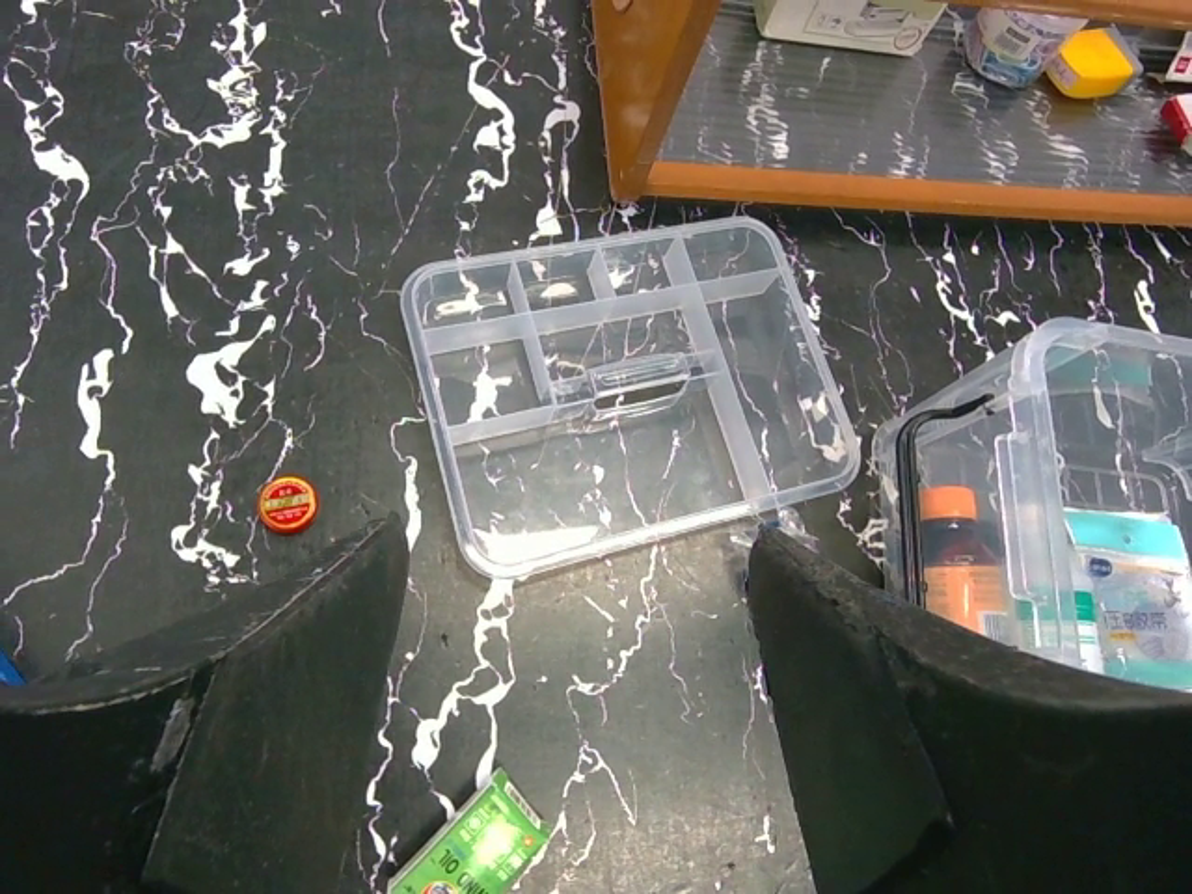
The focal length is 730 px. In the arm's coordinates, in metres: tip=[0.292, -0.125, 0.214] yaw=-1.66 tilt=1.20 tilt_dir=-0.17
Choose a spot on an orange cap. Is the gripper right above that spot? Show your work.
Orange cap: at (950, 501)
Where the gripper would land: (491, 626)
Error right in the picture ≈ 0.215 m
Error up in the picture ≈ 0.059 m
Picture right, in the arm's axes = (cos(yaw), sin(yaw)) = (cos(-1.66), sin(-1.66)) = (-0.089, -0.996)
Picture up, in the arm's axes = (-sin(yaw), cos(yaw)) = (0.996, -0.089)
Move = error right * picture right + error up * picture up = 0.215 * (-0.089, -0.996) + 0.059 * (0.996, -0.089) = (0.040, -0.219) m
Goal = tip + move = (0.292, -0.125) + (0.040, -0.219) = (0.332, -0.344) m
Length of the move = sqrt(0.040^2 + (-0.219)^2) = 0.223 m
Lined up (within 0.02 m)? 0.223 >= 0.02, so no
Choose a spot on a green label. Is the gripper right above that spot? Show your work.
Green label: at (481, 852)
Where the gripper would land: (491, 626)
Error right in the picture ≈ -0.003 m
Error up in the picture ≈ -0.090 m
Picture right, in the arm's axes = (cos(yaw), sin(yaw)) = (cos(-1.66), sin(-1.66)) = (-0.089, -0.996)
Picture up, in the arm's axes = (-sin(yaw), cos(yaw)) = (0.996, -0.089)
Move = error right * picture right + error up * picture up = -0.003 * (-0.089, -0.996) + (-0.090) * (0.996, -0.089) = (-0.089, 0.011) m
Goal = tip + move = (0.292, -0.125) + (-0.089, 0.011) = (0.203, -0.114) m
Length of the move = sqrt((-0.089)^2 + 0.011^2) = 0.090 m
Lined up (within 0.02 m)? 0.090 >= 0.02, so no
